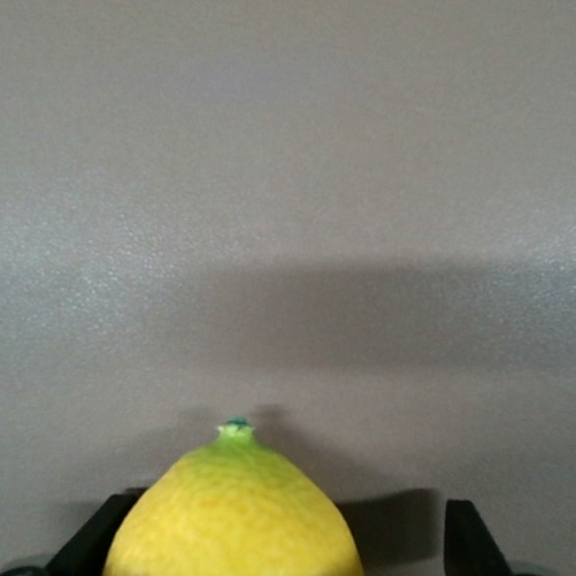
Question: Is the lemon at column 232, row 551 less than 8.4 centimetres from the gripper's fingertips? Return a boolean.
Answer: True

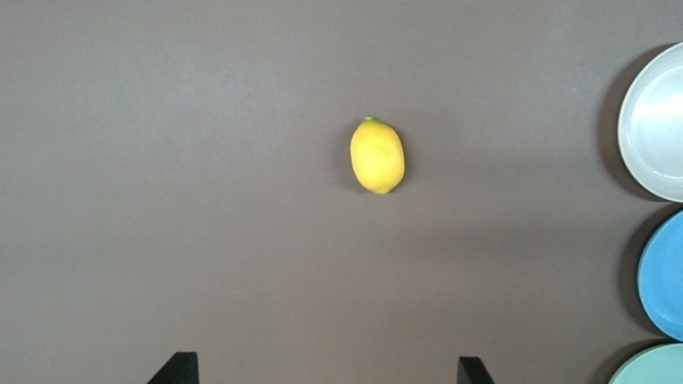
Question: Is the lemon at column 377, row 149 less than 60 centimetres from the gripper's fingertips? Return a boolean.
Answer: True

